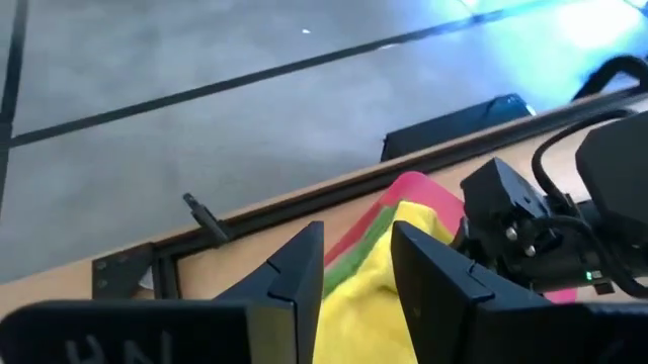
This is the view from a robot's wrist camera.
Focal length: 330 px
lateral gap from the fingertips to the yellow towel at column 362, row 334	1.9 cm right
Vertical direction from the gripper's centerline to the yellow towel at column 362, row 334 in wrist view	Down
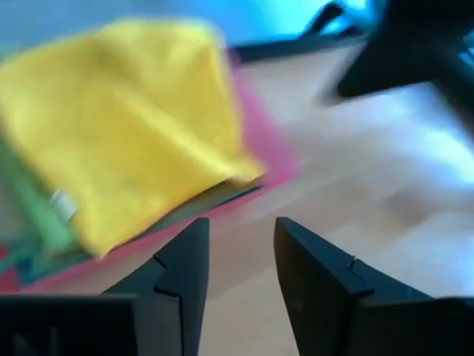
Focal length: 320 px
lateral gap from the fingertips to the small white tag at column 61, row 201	10.8 cm left
